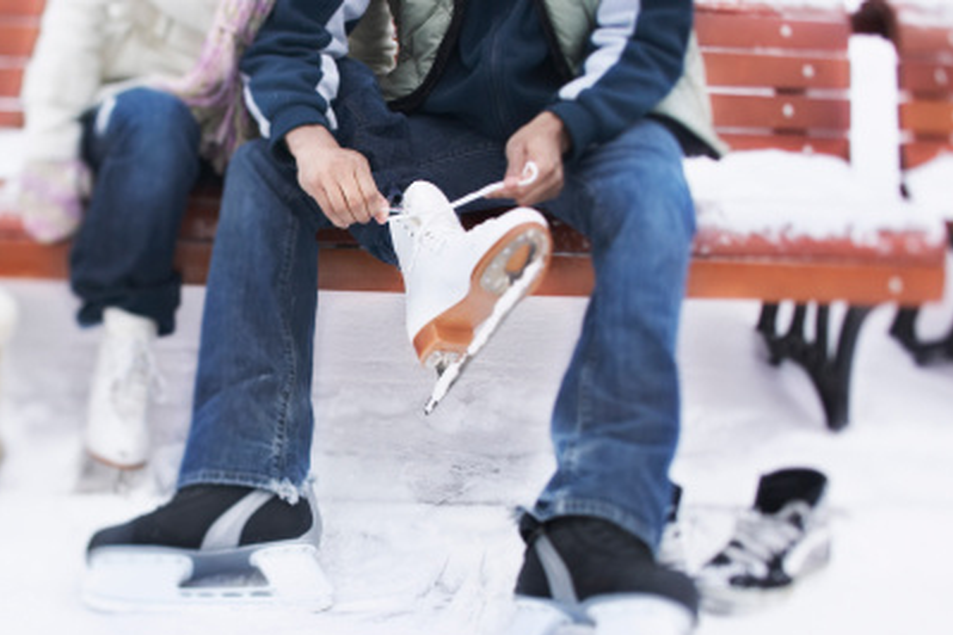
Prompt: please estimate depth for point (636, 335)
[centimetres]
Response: 143.1 centimetres

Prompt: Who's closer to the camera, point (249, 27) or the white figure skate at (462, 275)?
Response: the white figure skate at (462, 275)

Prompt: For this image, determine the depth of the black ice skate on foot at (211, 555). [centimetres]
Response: 144.7 centimetres

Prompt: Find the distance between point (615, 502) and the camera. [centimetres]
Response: 137.6 centimetres

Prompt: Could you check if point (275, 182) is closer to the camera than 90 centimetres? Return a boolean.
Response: false

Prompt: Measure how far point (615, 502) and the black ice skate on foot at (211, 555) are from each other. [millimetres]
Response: 482 millimetres

